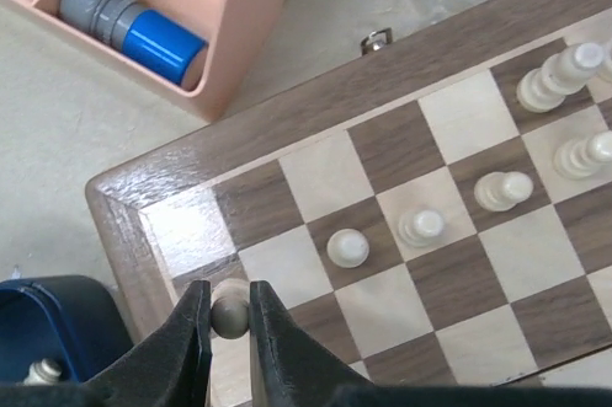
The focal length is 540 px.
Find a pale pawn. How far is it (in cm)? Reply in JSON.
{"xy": [558, 80], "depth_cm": 18.3}
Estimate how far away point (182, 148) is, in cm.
23.0
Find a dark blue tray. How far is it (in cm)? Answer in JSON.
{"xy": [32, 324], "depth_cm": 26.0}
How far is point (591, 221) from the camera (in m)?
0.205
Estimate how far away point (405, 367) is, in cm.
21.3
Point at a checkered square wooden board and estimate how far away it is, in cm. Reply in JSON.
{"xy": [558, 277], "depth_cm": 20.6}
